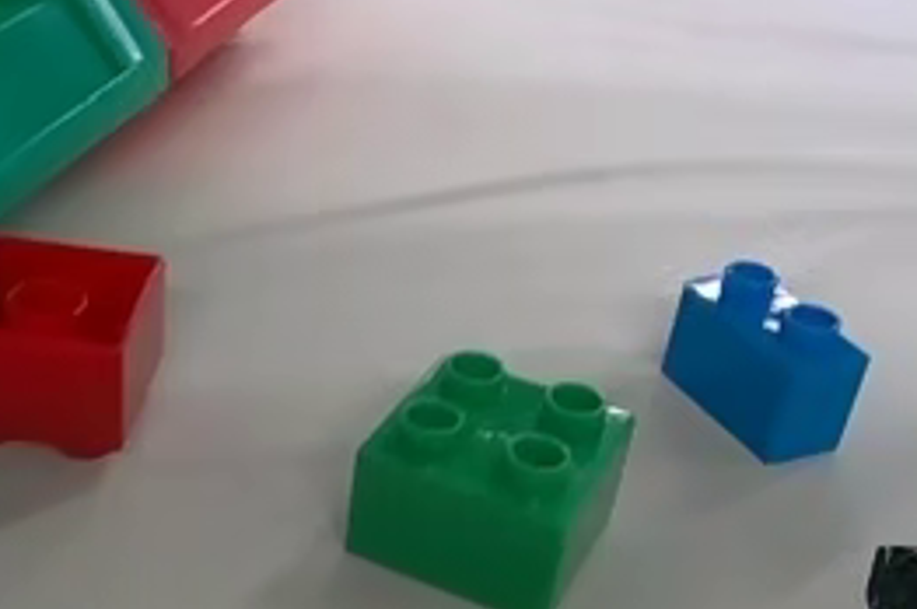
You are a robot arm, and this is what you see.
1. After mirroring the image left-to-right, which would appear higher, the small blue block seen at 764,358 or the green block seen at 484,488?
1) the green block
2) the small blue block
2
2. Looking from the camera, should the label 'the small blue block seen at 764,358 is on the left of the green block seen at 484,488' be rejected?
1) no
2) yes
2
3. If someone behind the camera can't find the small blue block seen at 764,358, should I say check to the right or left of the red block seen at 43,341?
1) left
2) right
2
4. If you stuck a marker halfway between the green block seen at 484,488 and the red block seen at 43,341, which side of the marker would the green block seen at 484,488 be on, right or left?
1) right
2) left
1
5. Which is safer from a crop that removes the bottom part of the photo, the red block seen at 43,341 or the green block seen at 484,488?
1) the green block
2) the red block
2
